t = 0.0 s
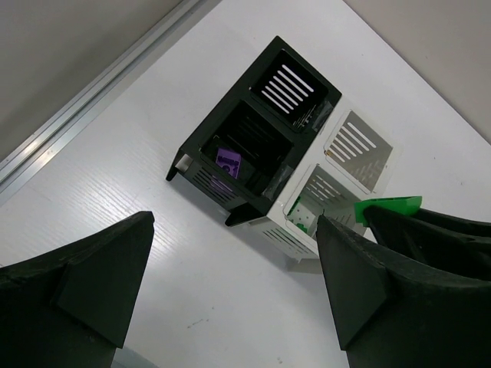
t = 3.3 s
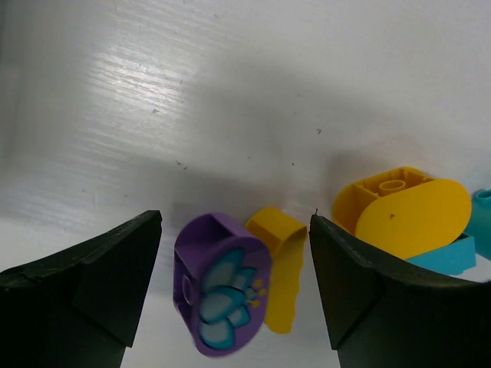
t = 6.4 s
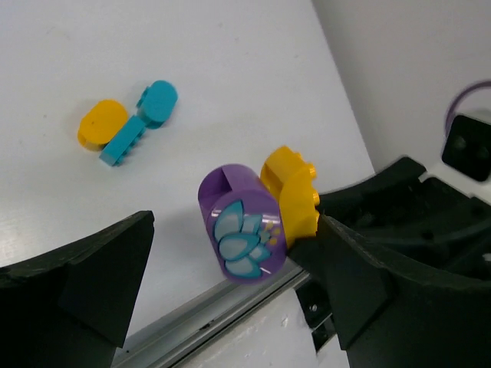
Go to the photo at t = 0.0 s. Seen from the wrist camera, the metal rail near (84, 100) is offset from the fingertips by twenty-one centimetres left.
